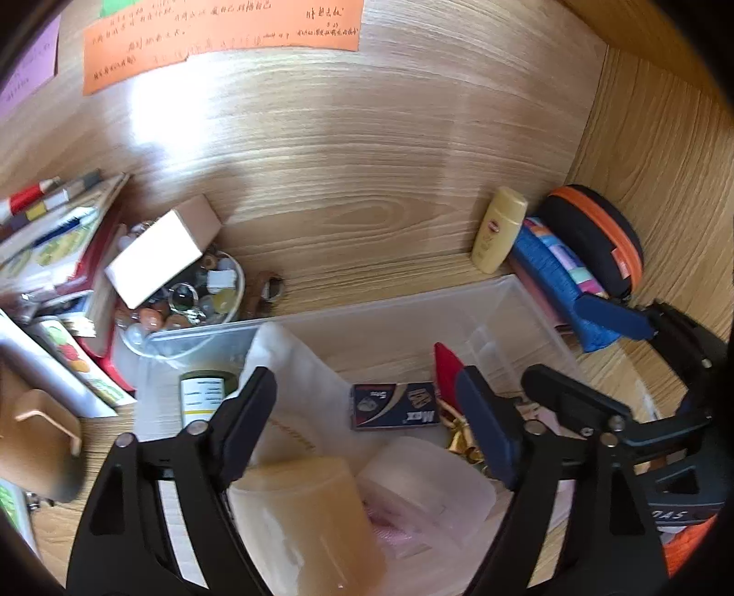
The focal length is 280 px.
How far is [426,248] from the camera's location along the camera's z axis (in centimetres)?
31.9

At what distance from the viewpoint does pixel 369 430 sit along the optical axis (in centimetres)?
13.9

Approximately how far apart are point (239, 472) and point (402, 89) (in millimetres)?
255

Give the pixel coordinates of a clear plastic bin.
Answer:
(413, 312)

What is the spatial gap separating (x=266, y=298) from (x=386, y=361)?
11.9cm

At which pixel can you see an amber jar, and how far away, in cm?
(312,504), 7.7 cm

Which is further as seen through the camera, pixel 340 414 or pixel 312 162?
pixel 312 162

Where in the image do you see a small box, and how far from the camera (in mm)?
(160, 247), 132 mm

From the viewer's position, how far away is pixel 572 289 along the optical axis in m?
0.228

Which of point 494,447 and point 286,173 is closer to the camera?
point 494,447

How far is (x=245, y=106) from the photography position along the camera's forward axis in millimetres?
152

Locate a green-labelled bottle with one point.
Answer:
[201,394]

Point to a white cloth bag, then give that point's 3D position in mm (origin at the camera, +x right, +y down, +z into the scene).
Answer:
[293, 366], at (-38, 36, 139)

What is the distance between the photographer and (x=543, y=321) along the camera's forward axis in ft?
0.556

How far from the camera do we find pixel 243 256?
239mm

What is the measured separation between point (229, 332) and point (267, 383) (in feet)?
0.187

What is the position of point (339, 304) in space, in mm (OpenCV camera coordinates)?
(-26, 7, 262)

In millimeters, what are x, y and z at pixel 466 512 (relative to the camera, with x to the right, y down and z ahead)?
(38, 83, 81)

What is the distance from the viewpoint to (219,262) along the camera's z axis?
0.193m

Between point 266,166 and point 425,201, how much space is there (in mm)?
157

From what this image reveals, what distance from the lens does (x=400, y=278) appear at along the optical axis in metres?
0.297
